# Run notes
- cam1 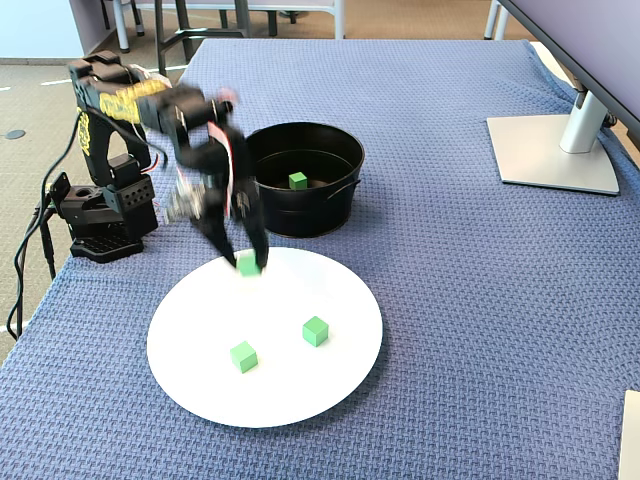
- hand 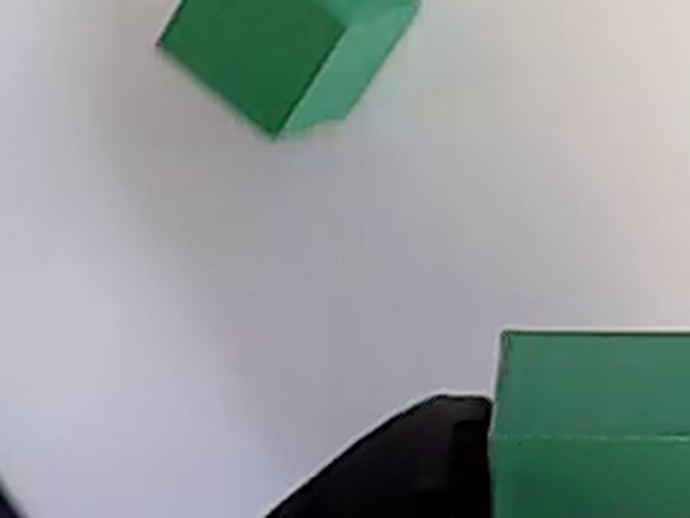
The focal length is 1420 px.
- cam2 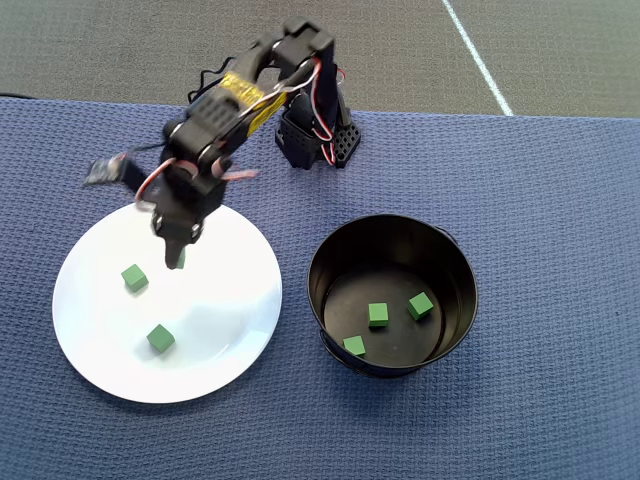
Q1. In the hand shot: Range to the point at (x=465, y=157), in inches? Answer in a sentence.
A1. The estimated depth of the point at (x=465, y=157) from the camera is 7.6 in.

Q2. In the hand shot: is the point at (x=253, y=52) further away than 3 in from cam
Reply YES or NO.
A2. YES

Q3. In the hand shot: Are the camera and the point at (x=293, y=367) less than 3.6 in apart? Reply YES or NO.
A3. NO

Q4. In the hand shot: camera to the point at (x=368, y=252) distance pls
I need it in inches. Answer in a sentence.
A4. The distance between the lens and the point at (x=368, y=252) is 8.0 in.

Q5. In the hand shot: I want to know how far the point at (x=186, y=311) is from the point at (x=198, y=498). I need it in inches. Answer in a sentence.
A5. Taking depth into account, the point at (x=186, y=311) and the point at (x=198, y=498) are 1.2 in apart.

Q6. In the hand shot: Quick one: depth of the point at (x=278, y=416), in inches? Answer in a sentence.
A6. The point at (x=278, y=416) appears at a camera distance of 8.4 in.

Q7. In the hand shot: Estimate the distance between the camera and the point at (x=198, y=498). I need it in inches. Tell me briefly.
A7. The scene depth at the point at (x=198, y=498) is 8.6 in.

